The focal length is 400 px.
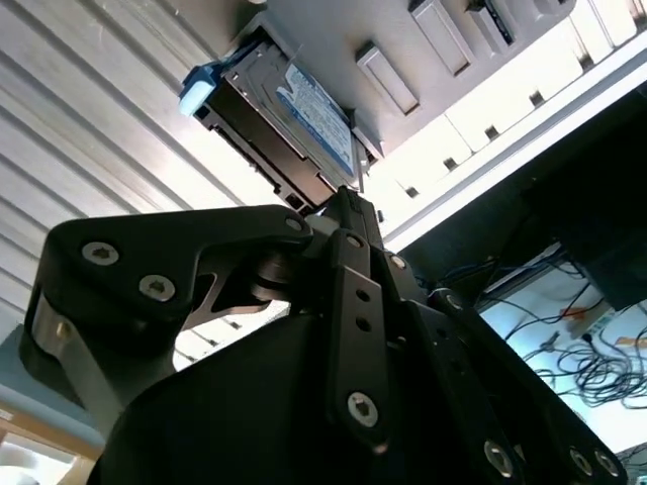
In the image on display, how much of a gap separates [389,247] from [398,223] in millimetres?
25

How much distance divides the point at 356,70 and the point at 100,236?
0.252 meters

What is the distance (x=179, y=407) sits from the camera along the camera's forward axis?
0.059 metres

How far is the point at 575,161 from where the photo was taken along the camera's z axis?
3.682 ft

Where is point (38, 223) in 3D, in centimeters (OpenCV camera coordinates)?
(-26.3, -1.5, 36.8)

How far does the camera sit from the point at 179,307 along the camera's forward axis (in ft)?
0.238

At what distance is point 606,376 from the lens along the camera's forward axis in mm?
1460

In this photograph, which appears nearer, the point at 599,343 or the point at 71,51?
the point at 71,51

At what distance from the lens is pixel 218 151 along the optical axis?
0.330 m

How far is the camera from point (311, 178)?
0.177 meters

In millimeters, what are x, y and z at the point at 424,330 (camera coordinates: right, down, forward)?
(23, 20, 90)

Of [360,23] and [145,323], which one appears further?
[360,23]

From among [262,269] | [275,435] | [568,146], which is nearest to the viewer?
[275,435]

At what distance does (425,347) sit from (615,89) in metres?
0.319

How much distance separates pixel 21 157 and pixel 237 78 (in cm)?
28.0

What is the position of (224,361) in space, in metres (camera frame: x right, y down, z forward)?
(-0.017, 0.021, 0.070)

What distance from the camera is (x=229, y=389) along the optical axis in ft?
0.214

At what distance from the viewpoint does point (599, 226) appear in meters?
0.977

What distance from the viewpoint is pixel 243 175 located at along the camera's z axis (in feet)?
1.122

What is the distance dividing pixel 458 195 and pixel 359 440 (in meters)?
0.317

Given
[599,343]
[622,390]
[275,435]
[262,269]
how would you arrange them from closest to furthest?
[275,435], [262,269], [599,343], [622,390]

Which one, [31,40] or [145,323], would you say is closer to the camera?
[145,323]

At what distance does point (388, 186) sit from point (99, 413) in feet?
0.995
